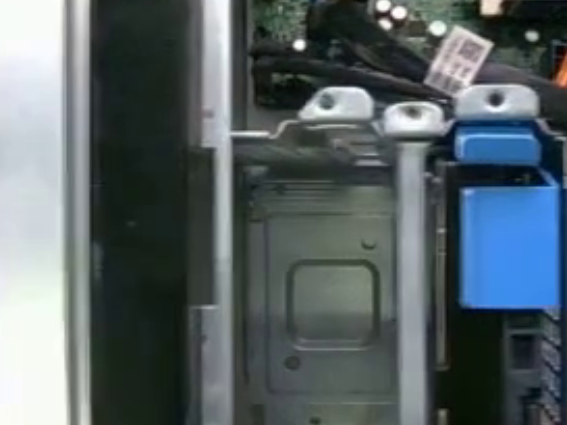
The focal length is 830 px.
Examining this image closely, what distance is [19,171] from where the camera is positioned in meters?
0.35

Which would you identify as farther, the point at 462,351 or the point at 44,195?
the point at 44,195

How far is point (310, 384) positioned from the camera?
0.33m

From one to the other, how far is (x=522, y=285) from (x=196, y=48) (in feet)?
0.27

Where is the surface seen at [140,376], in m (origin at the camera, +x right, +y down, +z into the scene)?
(-0.027, 0.032, 0.165)

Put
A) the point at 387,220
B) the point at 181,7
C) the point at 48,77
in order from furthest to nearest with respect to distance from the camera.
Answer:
the point at 48,77, the point at 387,220, the point at 181,7

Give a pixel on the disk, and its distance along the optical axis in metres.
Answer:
(509, 245), 0.171 metres

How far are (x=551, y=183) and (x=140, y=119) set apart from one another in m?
0.09

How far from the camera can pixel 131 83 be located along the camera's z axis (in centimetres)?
16.4

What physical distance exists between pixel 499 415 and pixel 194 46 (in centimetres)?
10.1

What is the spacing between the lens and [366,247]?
32.9cm

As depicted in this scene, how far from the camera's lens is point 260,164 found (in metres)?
0.33

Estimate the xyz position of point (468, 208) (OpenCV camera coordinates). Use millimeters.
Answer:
(39, -1, 171)

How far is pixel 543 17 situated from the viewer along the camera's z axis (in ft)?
0.98

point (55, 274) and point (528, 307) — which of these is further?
point (55, 274)

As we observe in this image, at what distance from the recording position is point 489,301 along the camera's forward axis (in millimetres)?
172

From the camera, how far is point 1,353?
0.36m

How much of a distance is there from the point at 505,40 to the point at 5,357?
239mm
